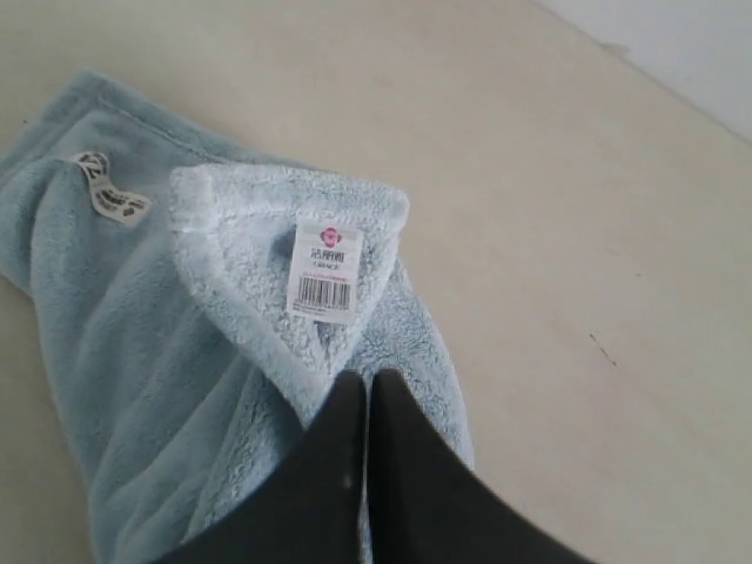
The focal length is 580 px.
Physically, the white barcode label is about 4.5 cm in length.
For the white barcode label, the width is 3.0 cm.
The range from the camera to the white barcode label is 25.1 cm.
